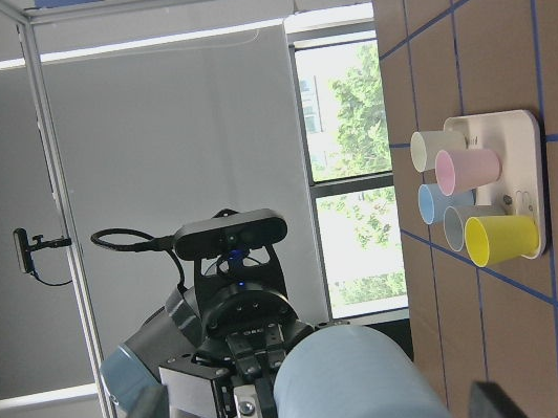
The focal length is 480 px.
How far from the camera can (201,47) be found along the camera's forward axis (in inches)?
90.97

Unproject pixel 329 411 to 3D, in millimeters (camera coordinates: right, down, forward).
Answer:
(20, 80, 190)

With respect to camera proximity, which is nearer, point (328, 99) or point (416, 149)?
point (416, 149)

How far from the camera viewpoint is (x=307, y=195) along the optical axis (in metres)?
2.474

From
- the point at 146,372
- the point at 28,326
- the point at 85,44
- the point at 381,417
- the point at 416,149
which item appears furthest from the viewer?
the point at 28,326

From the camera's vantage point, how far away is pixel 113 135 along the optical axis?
2.346 m

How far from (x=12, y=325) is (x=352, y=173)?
1927mm

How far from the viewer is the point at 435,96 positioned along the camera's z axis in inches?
39.21

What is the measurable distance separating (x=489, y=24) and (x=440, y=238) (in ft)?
1.656

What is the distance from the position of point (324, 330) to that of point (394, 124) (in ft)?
3.642

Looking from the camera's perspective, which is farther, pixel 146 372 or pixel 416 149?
pixel 416 149

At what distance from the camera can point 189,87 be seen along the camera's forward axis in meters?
2.338

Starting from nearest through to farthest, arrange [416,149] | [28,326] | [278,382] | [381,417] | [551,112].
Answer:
[381,417] < [278,382] < [551,112] < [416,149] < [28,326]

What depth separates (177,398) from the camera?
0.286m

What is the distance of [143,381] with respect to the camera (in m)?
0.456

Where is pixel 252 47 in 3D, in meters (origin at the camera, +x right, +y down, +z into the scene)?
(-0.128, -0.774, 2.332)

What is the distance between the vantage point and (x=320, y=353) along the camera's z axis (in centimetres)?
22.8

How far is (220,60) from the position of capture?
7.641 feet

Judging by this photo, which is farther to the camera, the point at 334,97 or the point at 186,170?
the point at 334,97

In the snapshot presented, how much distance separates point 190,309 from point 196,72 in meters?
2.034

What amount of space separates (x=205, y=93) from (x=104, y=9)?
1031mm

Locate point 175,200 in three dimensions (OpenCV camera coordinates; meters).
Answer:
(-0.514, -0.042, 2.421)

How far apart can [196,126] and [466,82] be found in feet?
5.559
